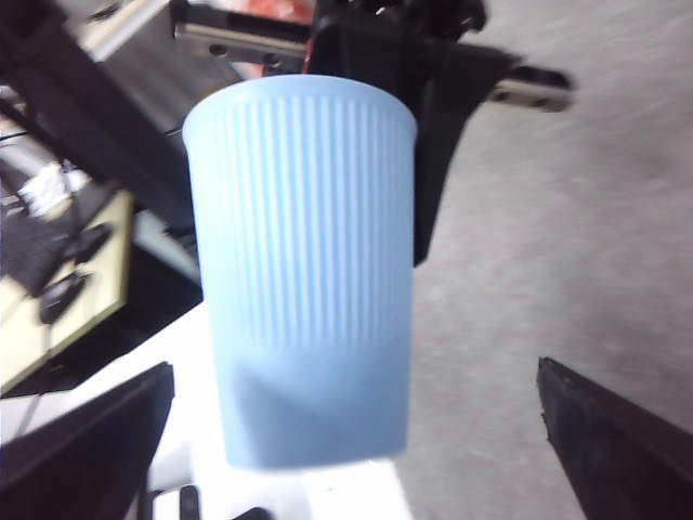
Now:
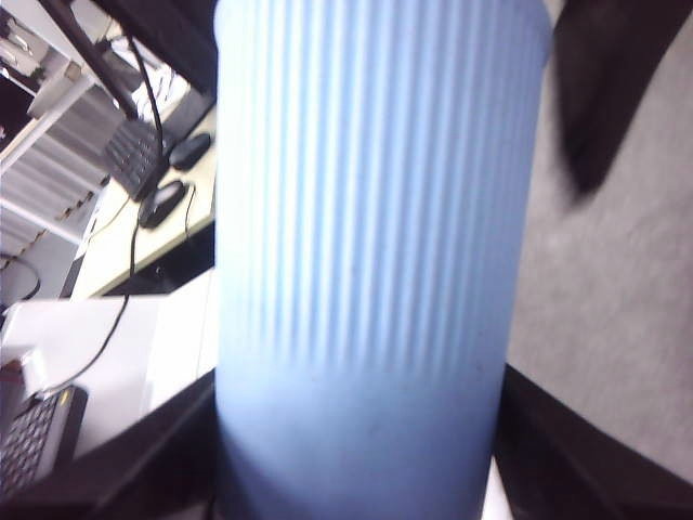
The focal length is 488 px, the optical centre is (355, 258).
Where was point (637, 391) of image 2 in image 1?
[510, 409]
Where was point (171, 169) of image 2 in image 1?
[67, 263]
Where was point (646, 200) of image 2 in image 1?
[499, 254]
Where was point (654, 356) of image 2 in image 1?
[519, 379]
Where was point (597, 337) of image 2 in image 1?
[475, 369]
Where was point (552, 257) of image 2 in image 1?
[434, 307]
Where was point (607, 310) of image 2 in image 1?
[481, 346]
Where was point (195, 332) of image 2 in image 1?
hidden
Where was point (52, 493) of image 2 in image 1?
on the gripper
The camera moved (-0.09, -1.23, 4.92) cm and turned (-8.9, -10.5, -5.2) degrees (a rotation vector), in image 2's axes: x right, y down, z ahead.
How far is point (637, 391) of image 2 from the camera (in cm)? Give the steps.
Match in image 1: (510, 409)
Lens distortion: small
With the camera's turn undone = (510, 409) rotated by (8.9, 10.5, 5.2) degrees = (595, 355)
Disparity in x = 595 - 637 = -42 px
Pixels from centre = 595 - 355 = 240 px
Depth = (focal length * move right - pixels from centre * move ahead) / disparity = (488 * (-0.09) - 240 * 4.92) / (-42) = (-43.92 - 1180.8) / (-42) = -1224.72 / (-42) = 29.2 cm
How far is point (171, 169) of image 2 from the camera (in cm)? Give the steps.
Match in image 1: (67, 263)
Lens distortion: small
With the camera's turn undone = (67, 263) rotated by (8.9, 10.5, 5.2) degrees = (178, 169)
Disparity in x = 178 - 171 = 7 px, too small to triangulate
Depth by eye ≈ 98.1 cm
